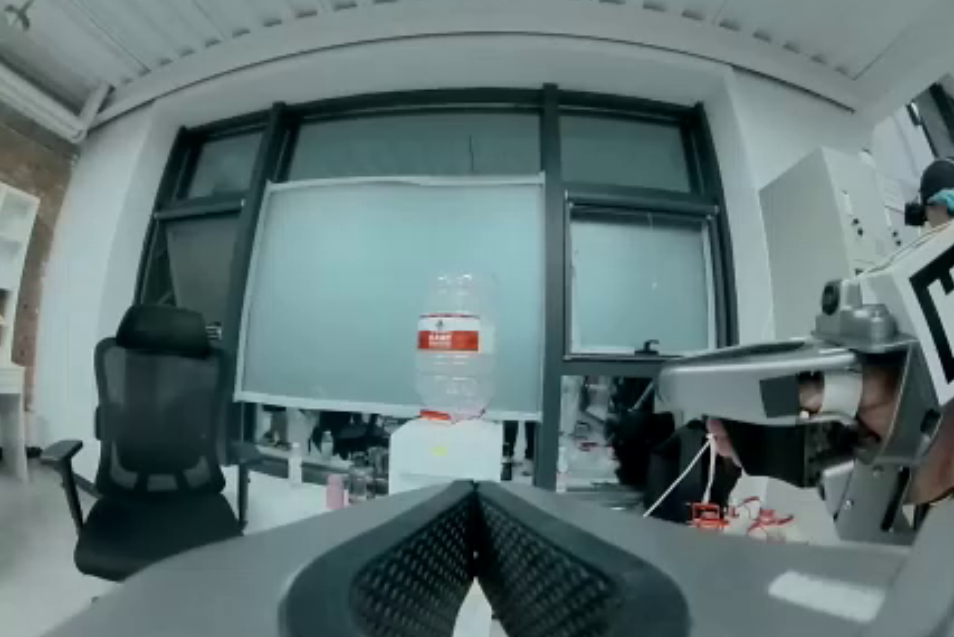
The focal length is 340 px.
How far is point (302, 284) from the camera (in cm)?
164.2
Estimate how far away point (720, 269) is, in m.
1.435
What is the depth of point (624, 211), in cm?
152.8
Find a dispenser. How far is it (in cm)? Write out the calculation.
Pixel: (439, 454)
Edges: (389, 454), (501, 454)
Apparent size = 501 − 389 = 112 px
Physical size ≈ 28.9 cm
Distance = focal length × physical size / apparent size = 340 × 28.9 / 112 = 87.7 cm
